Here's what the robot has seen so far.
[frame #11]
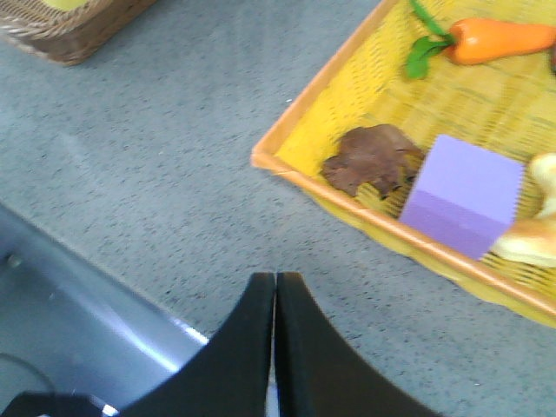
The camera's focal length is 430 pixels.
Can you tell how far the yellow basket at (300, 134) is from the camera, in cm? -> 31.6 centimetres
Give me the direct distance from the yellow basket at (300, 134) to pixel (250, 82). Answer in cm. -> 14.0 centimetres
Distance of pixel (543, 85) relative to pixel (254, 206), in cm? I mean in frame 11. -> 32.0 centimetres
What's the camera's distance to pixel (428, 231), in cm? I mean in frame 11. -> 30.1 centimetres
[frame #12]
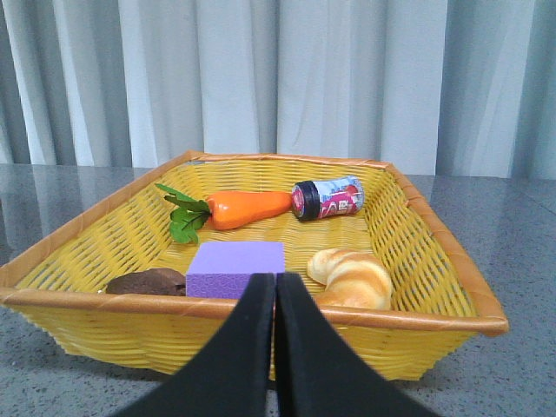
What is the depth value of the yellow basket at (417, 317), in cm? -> 21.3 centimetres
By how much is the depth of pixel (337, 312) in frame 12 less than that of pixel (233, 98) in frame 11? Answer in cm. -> 20.4 centimetres
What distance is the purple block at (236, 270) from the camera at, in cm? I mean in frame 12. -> 26.1 centimetres
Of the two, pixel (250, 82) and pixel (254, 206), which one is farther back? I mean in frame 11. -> pixel (250, 82)
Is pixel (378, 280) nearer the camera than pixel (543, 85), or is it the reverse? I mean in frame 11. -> pixel (378, 280)
